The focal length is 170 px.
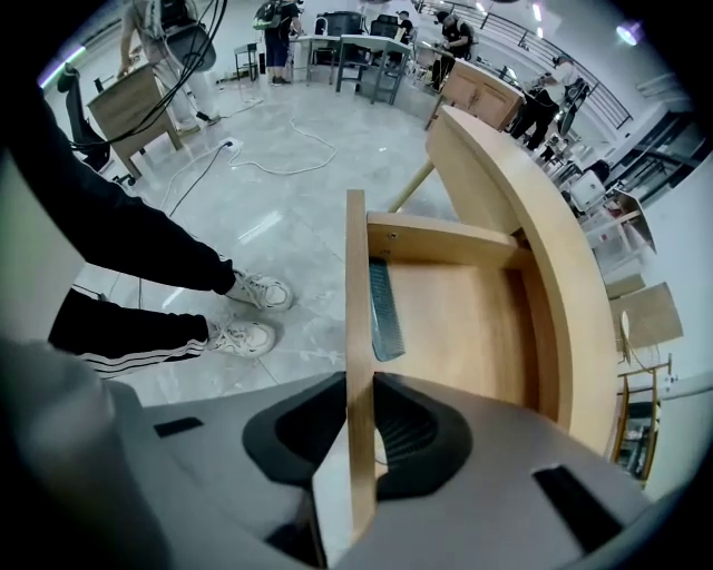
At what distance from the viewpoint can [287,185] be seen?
666 millimetres

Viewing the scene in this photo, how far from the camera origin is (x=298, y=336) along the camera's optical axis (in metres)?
0.472

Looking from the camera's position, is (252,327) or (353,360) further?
(252,327)

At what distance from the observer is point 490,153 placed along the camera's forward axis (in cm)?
17.7

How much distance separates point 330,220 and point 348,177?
30.4 cm

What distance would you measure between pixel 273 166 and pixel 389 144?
0.776 metres

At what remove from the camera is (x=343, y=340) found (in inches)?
19.21

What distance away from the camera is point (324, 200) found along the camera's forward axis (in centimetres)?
66.3

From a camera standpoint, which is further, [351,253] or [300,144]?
[300,144]

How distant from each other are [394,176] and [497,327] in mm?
923

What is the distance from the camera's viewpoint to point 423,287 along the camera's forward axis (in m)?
0.152

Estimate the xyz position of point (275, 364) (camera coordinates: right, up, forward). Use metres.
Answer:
(-0.239, -0.224, 0.435)

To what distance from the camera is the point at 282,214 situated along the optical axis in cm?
60.9

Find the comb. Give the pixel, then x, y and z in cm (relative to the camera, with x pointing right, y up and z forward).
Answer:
(384, 313), at (2.4, -2.3, 14.7)

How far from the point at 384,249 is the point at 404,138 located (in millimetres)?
1450

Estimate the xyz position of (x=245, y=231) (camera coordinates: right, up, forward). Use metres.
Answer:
(-0.434, 0.218, 0.562)

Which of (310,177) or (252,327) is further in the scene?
(310,177)

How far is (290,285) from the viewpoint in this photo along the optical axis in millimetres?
520
